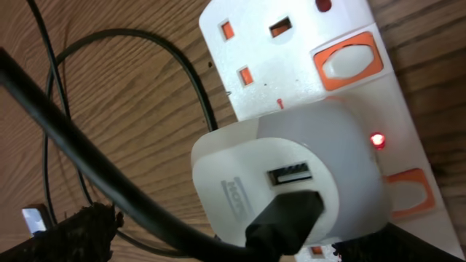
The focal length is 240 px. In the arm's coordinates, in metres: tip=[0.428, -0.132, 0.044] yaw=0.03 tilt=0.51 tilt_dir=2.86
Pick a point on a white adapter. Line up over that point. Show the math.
White adapter: pixel (292, 156)
Where the gripper would land: (230, 216)
Gap right in the image ≈ 0.024 m
Gap up in the image ≈ 0.033 m
Image right, in the arm's axes = (cos(yaw), sin(yaw)) = (cos(0.03), sin(0.03)) = (1.000, 0.030)
Image up, in the arm's axes = (-sin(yaw), cos(yaw)) = (-0.030, 1.000)
Move = gap right × image right + gap up × image up = 0.024 × (1.000, 0.030) + 0.033 × (-0.030, 1.000) = (0.023, 0.034) m
Target = tip + move = (0.428, -0.132) + (0.023, 0.034) = (0.451, -0.098) m
Length of the move = √(0.023² + 0.034²) = 0.041 m
Lined up already (within 0.02 m)? 0.041 ≥ 0.02, so no
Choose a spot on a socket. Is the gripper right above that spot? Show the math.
Socket: pixel (292, 44)
Where the gripper would land: (230, 216)
Gap right in the image ≈ 0.013 m
Gap up in the image ≈ 0.067 m
Image right, in the arm's axes = (cos(yaw), sin(yaw)) = (cos(0.03), sin(0.03)) = (1.000, 0.030)
Image up, in the arm's axes = (-sin(yaw), cos(yaw)) = (-0.030, 1.000)
Move = gap right × image right + gap up × image up = 0.013 × (1.000, 0.030) + 0.067 × (-0.030, 1.000) = (0.011, 0.067) m
Target = tip + move = (0.428, -0.132) + (0.011, 0.067) = (0.439, -0.065) m
Length of the move = √(0.011² + 0.067²) = 0.068 m
Lined up (within 0.02 m)? 0.068 ≥ 0.02, so no
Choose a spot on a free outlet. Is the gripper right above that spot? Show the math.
Free outlet: pixel (255, 51)
Where the gripper would land: (230, 216)
Gap right in the image ≈ -0.003 m
Gap up in the image ≈ 0.064 m
Image right, in the arm's axes = (cos(yaw), sin(yaw)) = (cos(0.03), sin(0.03)) = (1.000, 0.030)
Image up, in the arm's axes = (-sin(yaw), cos(yaw)) = (-0.030, 1.000)
Move = gap right × image right + gap up × image up = -0.003 × (1.000, 0.030) + 0.064 × (-0.030, 1.000) = (-0.005, 0.064) m
Target = tip + move = (0.428, -0.132) + (-0.005, 0.064) = (0.423, -0.068) m
Length of the move = √((-0.005)² + 0.064²) = 0.064 m
Lined up (within 0.02 m)? 0.064 ≥ 0.02, so no
